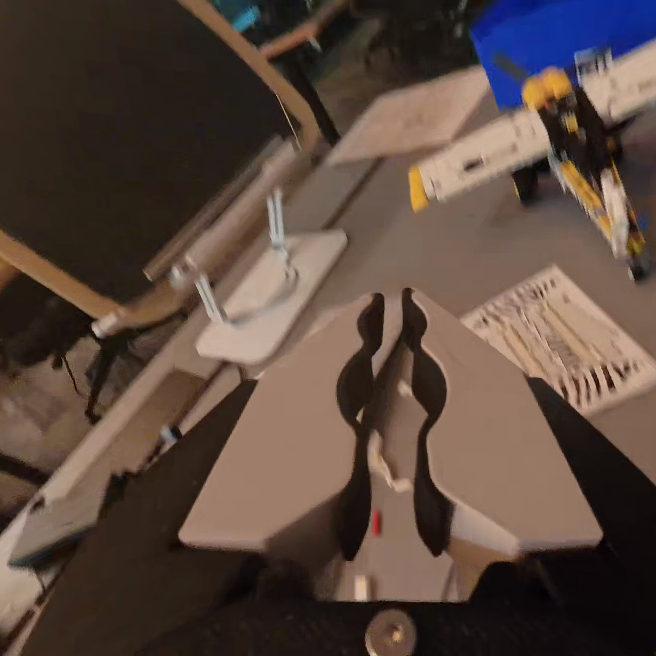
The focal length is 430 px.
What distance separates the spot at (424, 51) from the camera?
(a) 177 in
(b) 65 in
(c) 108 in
c
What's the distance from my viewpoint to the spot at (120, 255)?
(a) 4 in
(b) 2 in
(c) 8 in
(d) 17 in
d
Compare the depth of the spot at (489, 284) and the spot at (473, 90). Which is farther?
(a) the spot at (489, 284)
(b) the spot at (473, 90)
b
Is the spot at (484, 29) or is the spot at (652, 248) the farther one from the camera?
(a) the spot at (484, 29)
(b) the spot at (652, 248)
a
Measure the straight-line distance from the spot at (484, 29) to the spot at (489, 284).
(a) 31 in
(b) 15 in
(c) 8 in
b
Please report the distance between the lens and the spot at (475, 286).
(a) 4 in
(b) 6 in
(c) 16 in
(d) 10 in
c
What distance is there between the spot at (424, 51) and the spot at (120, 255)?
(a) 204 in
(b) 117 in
b
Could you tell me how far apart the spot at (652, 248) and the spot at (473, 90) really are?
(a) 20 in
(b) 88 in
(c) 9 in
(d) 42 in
a
